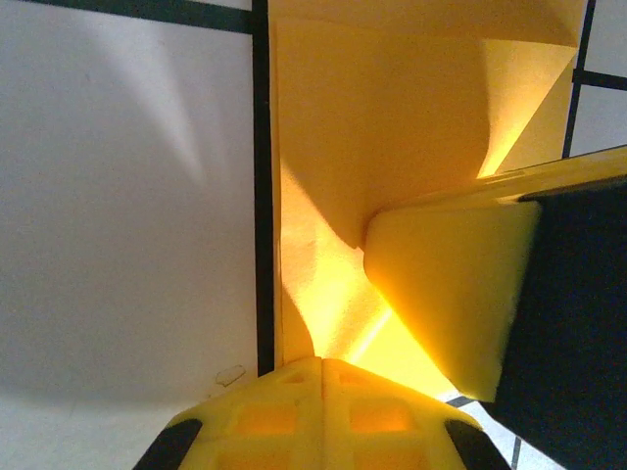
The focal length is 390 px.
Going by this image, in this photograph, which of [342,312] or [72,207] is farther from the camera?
[342,312]

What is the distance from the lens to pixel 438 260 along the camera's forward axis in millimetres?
66

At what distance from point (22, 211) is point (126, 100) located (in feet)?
0.079

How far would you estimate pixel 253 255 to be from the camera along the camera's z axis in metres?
0.080

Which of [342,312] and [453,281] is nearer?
[453,281]

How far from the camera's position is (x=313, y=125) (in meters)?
0.076

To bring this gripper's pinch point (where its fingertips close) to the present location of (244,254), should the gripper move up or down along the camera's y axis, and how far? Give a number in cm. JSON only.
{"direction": "up", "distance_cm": 3.1}

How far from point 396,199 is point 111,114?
6.0 cm

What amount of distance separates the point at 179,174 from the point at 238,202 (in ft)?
0.040

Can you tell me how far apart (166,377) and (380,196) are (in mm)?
59

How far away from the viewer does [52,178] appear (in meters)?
0.061

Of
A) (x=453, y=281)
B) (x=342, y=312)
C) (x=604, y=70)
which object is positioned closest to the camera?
(x=453, y=281)

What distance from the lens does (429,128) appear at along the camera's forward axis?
0.090 metres

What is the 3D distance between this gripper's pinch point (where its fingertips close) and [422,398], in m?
0.030

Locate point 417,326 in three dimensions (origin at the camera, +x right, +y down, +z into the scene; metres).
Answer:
(0.020, 0.017, 0.073)

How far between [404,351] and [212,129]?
0.074 meters

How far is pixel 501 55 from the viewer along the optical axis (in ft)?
0.316

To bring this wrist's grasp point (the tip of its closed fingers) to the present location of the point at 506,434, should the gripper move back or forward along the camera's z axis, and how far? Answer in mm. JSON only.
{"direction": "forward", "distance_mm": 44}

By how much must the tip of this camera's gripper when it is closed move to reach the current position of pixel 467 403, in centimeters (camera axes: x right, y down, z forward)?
(4.9, 1.9, 2.9)

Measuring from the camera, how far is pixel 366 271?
88mm

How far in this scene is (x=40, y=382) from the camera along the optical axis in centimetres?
6.7

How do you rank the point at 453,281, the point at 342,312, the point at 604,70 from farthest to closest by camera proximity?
1. the point at 604,70
2. the point at 342,312
3. the point at 453,281

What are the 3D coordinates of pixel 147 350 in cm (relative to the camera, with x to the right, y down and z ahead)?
(-3.1, 2.2, 7.4)

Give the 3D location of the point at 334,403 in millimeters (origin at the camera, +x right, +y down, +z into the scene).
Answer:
(4, 30, 69)

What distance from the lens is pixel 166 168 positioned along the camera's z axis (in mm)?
68
